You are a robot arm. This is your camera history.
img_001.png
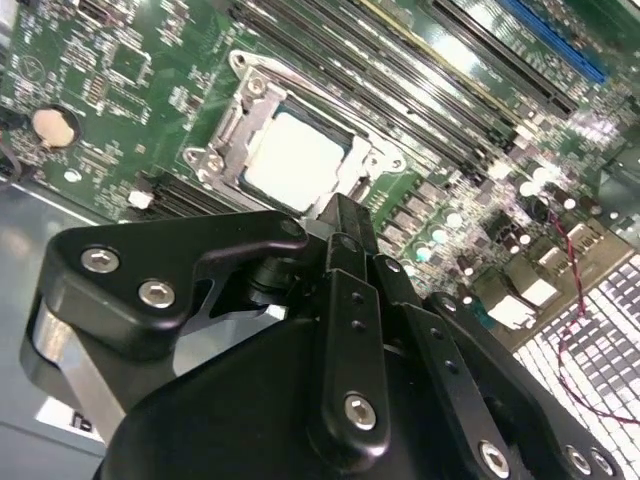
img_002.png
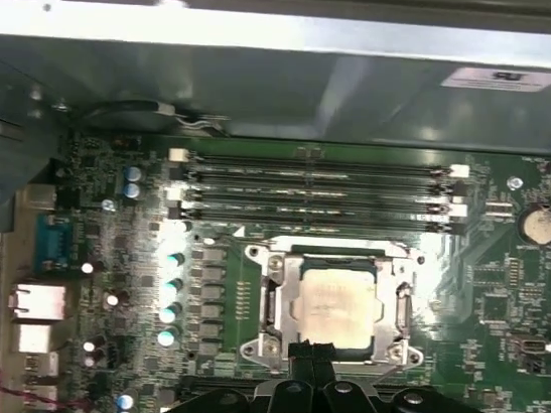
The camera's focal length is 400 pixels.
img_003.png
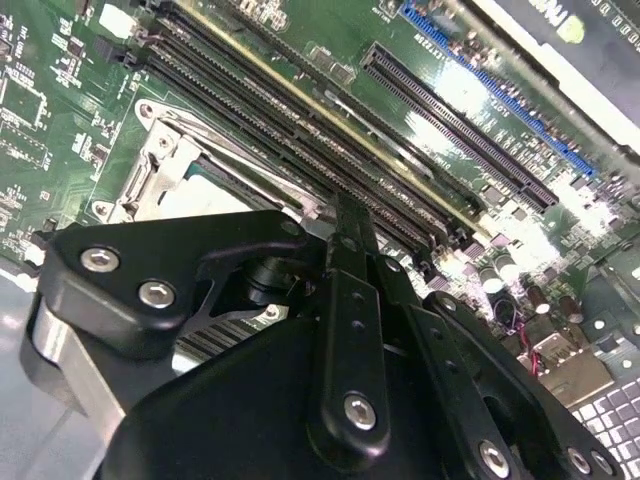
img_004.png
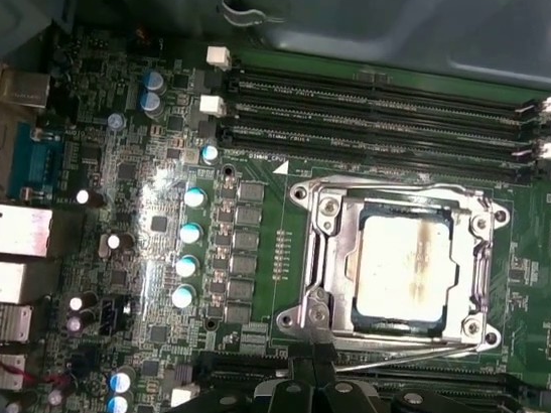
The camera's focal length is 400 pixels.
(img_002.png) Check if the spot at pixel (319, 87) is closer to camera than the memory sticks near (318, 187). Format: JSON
{"result": true}
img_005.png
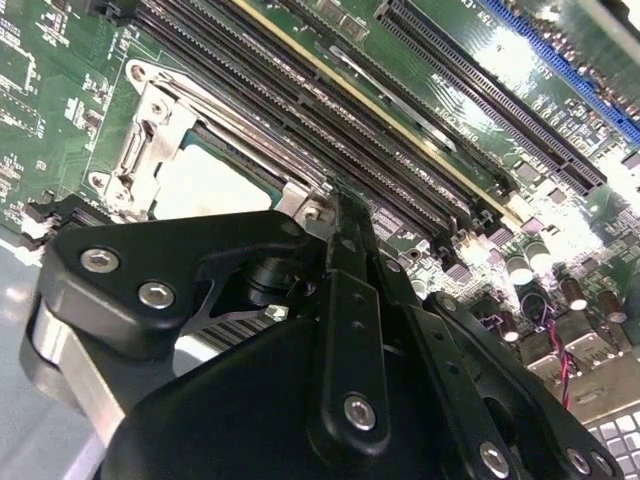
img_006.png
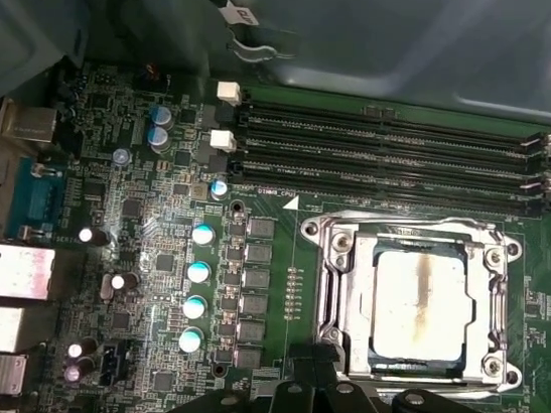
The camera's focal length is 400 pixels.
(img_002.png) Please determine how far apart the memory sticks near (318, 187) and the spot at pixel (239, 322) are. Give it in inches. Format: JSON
{"result_in": 3.5}
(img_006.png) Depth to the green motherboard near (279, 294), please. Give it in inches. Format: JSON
{"result_in": 6.6}
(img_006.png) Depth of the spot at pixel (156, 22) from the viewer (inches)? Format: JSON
{"result_in": 5.6}
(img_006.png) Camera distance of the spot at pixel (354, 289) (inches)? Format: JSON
{"result_in": 6.5}
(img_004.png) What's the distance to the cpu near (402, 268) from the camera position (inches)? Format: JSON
{"result_in": 6.7}
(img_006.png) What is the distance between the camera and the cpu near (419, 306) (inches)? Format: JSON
{"result_in": 6.4}
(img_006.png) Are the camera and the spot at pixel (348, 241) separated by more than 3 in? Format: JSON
{"result": true}
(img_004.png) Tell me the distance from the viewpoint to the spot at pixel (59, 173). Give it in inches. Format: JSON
{"result_in": 6.7}
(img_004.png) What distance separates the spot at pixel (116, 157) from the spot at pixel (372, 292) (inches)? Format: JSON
{"result_in": 4.9}
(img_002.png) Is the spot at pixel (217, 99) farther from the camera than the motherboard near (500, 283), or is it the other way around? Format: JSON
{"result": "motherboard near (500, 283)"}
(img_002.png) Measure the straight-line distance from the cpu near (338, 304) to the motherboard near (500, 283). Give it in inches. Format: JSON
{"result_in": 3.8}
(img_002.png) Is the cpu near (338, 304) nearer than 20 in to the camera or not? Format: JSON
{"result": true}
